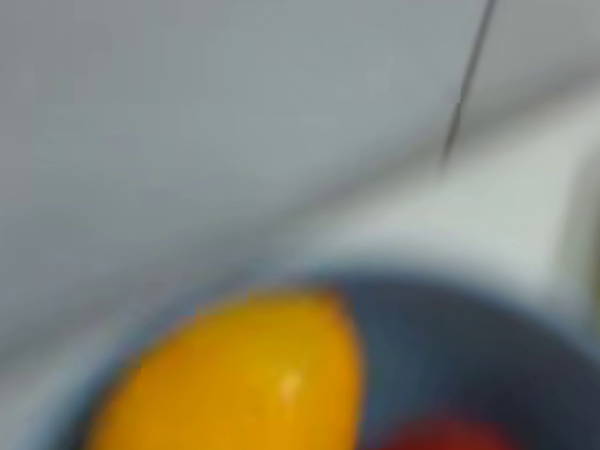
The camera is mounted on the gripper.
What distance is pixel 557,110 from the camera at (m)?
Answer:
~0.478 metres
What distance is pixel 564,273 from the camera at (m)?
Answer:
~0.423 metres
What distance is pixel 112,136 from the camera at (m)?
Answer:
~0.313 metres
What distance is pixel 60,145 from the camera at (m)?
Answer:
~0.304 metres
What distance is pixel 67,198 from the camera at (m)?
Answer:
~0.324 metres
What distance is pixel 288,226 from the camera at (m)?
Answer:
~0.424 metres
